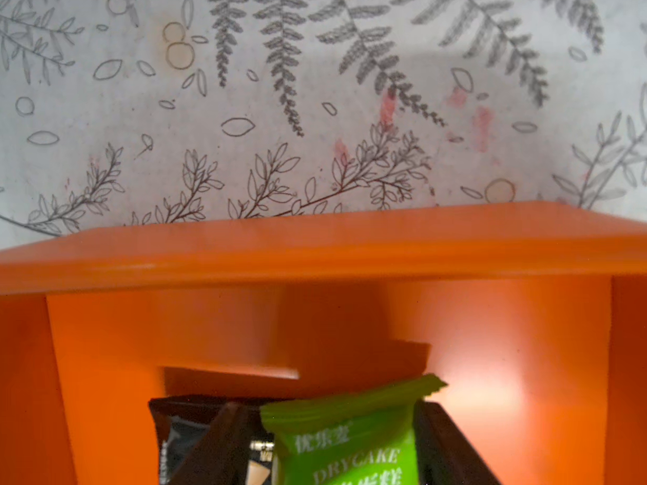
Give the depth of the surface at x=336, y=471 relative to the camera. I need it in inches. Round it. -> It's 4 in away.
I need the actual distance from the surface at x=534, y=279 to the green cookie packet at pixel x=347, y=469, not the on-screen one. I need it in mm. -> They're about 75 mm apart.
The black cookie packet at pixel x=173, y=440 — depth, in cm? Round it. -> It's about 12 cm away.
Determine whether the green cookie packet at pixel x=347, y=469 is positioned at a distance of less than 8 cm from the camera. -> No.
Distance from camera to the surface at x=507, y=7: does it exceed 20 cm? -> No.
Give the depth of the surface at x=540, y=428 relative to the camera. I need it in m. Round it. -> Roughly 0.12 m.
